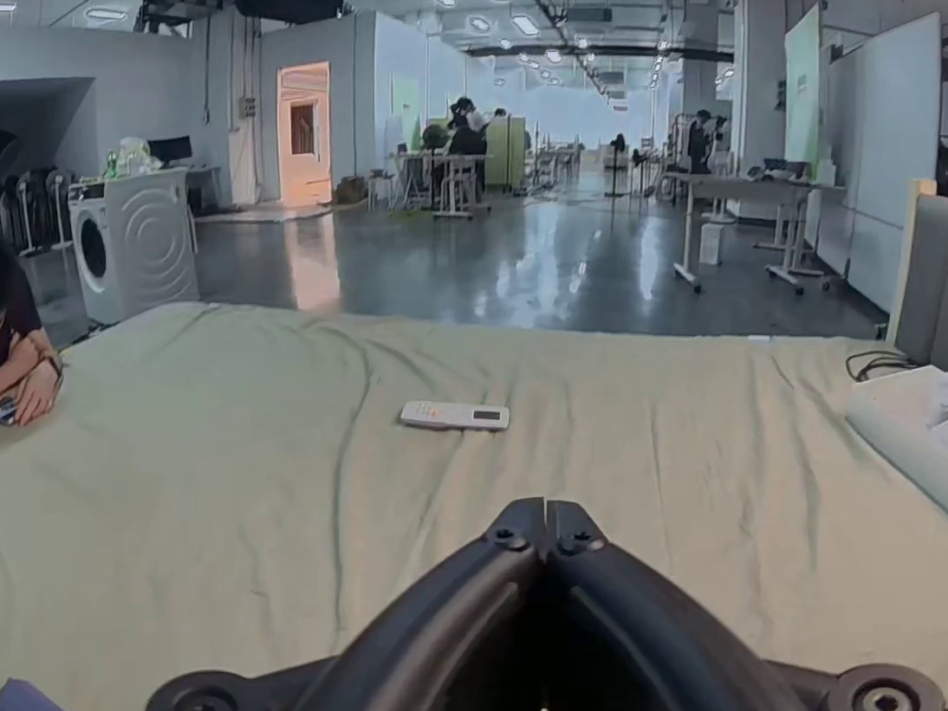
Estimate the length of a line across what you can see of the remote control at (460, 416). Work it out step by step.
Physical size ≈ 16.0 cm
Endpoints: (401, 413), (508, 420)
Size in pixels = sqrt((508 - 401)^2 + (420 - 413)^2) = 107 px
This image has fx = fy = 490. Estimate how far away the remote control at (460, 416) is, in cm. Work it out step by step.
Distance from the camera = focal length * physical size / size in pixels = 490 * 16.0 / 107 = 73.3 cm
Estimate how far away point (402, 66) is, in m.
6.839
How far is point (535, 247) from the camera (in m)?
4.309
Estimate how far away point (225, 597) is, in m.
0.354
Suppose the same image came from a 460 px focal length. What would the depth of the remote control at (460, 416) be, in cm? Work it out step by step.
Distance from the camera = focal length * physical size / size in pixels = 460 * 16.0 / 107 = 68.8 cm
